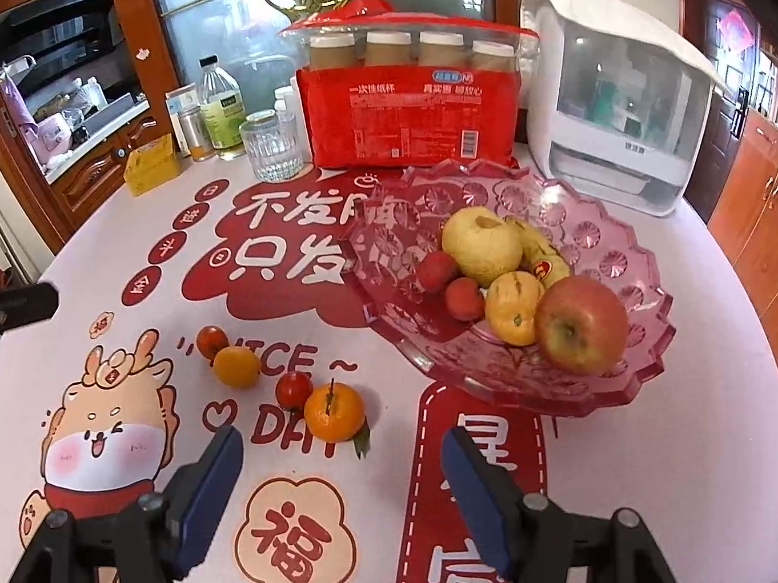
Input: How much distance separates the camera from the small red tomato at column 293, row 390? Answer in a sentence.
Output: By my estimate, the small red tomato at column 293, row 390 is 9.2 in from the camera.
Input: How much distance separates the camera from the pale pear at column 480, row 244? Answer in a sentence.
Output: By my estimate, the pale pear at column 480, row 244 is 9.8 in from the camera.
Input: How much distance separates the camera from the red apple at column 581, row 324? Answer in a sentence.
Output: By my estimate, the red apple at column 581, row 324 is 6.6 in from the camera.
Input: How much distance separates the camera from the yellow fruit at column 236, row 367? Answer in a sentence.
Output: By my estimate, the yellow fruit at column 236, row 367 is 9.7 in from the camera.
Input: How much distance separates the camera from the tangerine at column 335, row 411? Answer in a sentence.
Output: By my estimate, the tangerine at column 335, row 411 is 8.2 in from the camera.
